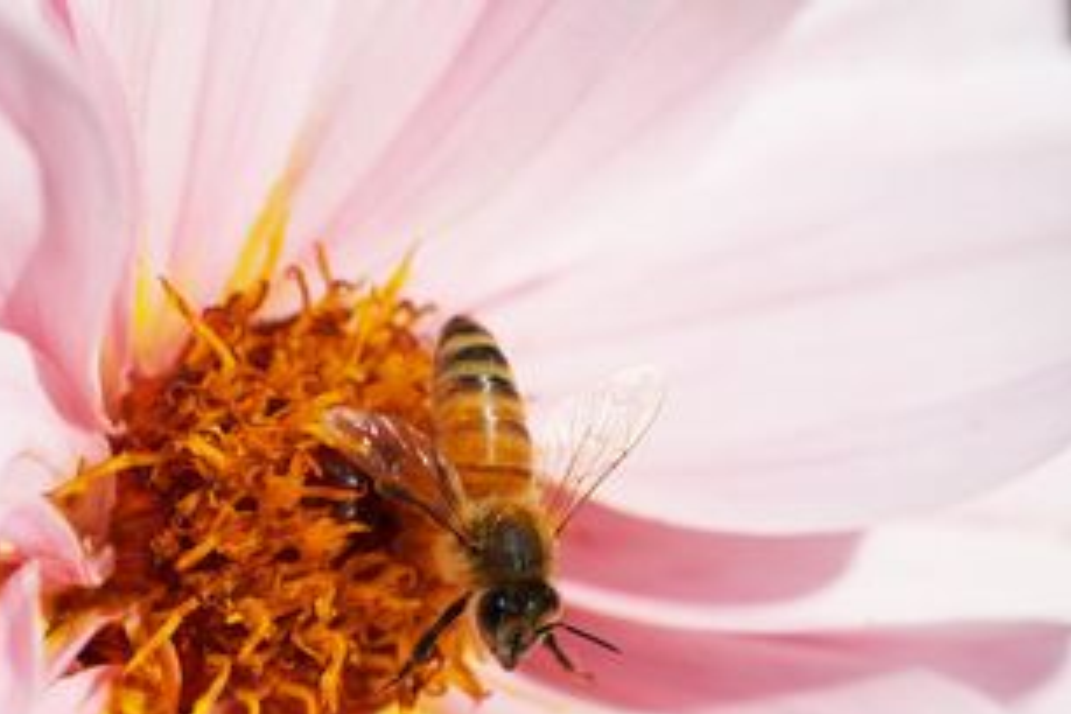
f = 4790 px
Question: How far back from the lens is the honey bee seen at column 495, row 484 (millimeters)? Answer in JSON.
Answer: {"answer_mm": 179}

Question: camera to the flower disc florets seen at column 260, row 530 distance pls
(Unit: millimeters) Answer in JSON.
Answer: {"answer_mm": 175}

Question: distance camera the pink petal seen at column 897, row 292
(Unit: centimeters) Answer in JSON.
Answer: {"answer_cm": 18.1}

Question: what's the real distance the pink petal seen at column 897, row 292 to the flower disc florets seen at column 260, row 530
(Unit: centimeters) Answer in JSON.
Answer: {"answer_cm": 2.6}

